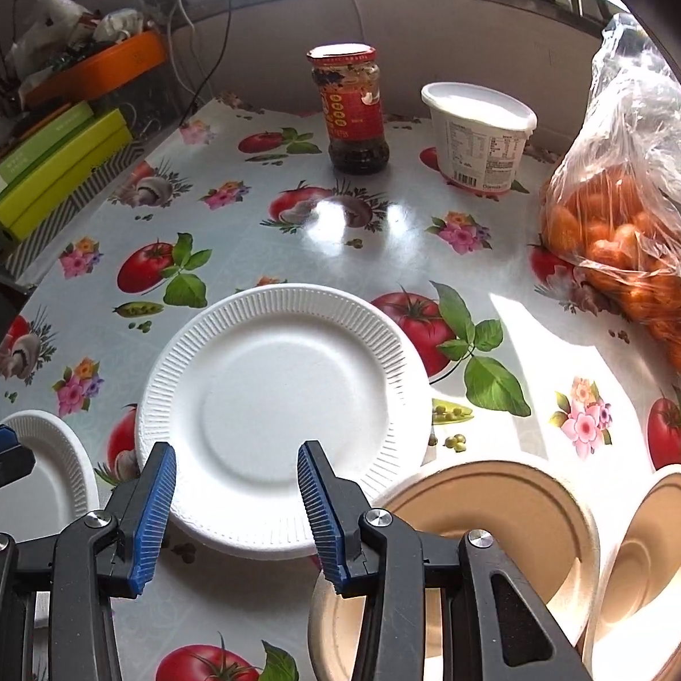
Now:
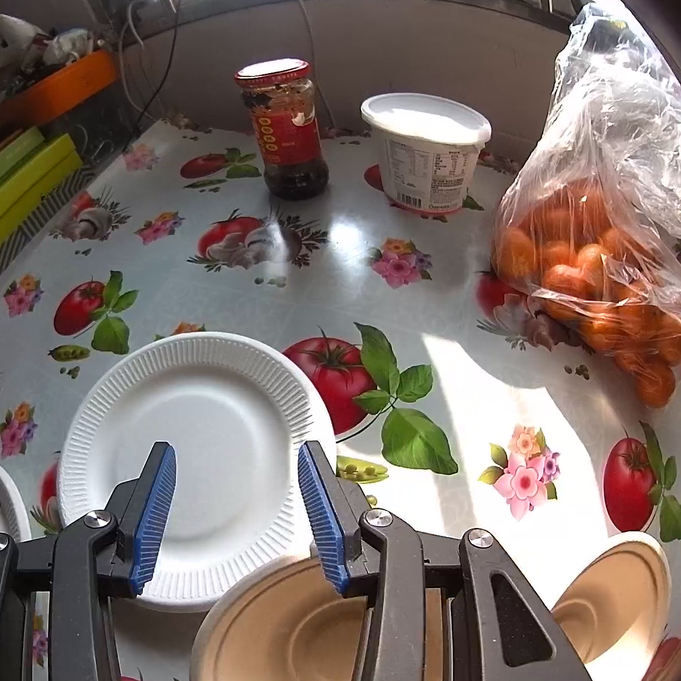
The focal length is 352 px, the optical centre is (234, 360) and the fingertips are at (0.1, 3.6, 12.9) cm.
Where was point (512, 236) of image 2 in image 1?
[560, 213]
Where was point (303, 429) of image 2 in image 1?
[397, 371]
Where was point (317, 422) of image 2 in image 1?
[409, 365]
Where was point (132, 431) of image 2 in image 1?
[219, 378]
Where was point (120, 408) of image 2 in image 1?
[205, 356]
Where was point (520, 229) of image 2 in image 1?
[567, 207]
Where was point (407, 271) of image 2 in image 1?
[469, 240]
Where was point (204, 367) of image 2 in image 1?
[293, 316]
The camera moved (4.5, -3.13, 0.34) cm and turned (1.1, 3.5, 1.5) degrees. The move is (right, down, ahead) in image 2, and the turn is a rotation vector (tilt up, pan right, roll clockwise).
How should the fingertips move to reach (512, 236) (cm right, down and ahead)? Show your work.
Match in image 1: (560, 213)
Lens distortion: too large to triangulate
Depth ≈ 17.5 cm
Right of the camera ≈ 19.2 cm
Down from the camera ≈ -8.5 cm
Offset = (right, down, depth) − fingertips = (19.2, -8.5, 17.5) − (0.1, 3.6, 12.9) = (19.1, -12.1, 4.6) cm
If I closed now, would that point be between the fingertips? no
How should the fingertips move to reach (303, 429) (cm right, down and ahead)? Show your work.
Match in image 1: (397, 371)
Lens distortion: too large to triangulate
Depth ≈ 19.0 cm
Right of the camera ≈ 3.9 cm
Down from the camera ≈ 3.9 cm
Offset = (right, down, depth) − fingertips = (3.9, 3.9, 19.0) − (0.1, 3.6, 12.9) = (3.8, 0.3, 6.1) cm
If I closed now, would that point be between the fingertips? no
